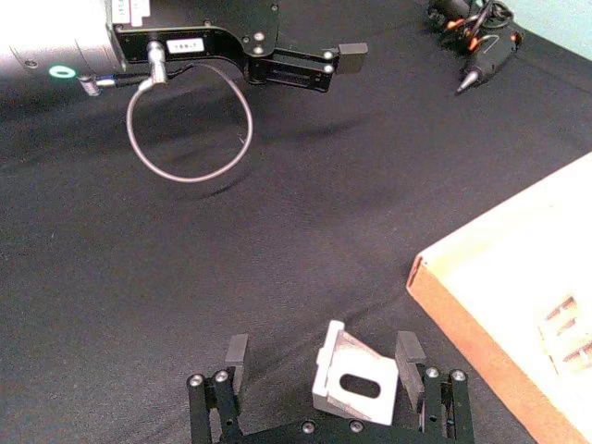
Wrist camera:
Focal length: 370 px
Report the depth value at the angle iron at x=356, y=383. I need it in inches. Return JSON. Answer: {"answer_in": 7.6}
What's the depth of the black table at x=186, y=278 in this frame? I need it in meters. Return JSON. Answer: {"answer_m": 0.238}
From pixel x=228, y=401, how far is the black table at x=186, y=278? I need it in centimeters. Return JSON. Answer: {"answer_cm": 12.6}
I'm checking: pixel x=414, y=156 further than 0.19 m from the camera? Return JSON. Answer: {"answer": true}
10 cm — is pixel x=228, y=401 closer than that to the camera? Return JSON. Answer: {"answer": false}
